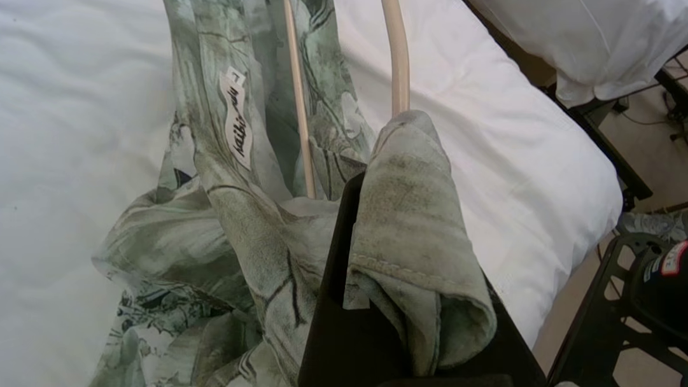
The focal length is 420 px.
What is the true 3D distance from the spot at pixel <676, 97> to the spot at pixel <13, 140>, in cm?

205.5 centimeters

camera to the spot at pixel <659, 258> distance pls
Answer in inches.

17.5 inches

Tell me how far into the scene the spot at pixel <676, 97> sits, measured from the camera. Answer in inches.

63.2 inches

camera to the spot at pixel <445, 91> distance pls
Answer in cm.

45.6 centimeters

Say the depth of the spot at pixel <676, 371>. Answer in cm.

42.4 centimeters

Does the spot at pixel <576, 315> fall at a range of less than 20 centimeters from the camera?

No

